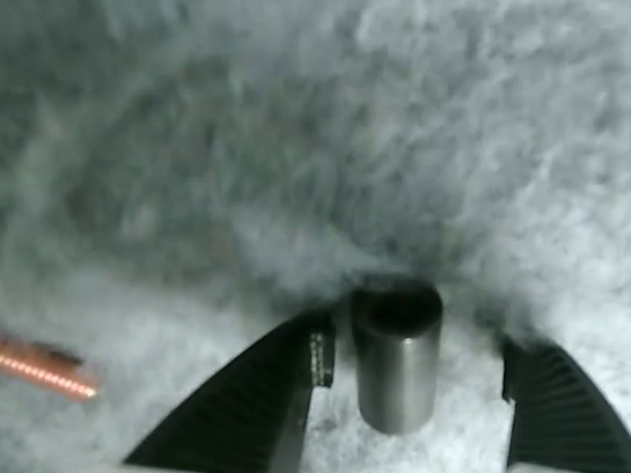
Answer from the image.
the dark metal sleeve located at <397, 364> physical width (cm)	1.7
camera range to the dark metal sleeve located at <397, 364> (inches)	4.3
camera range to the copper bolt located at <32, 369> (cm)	12.4
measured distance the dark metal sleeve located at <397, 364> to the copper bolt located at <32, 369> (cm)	8.7
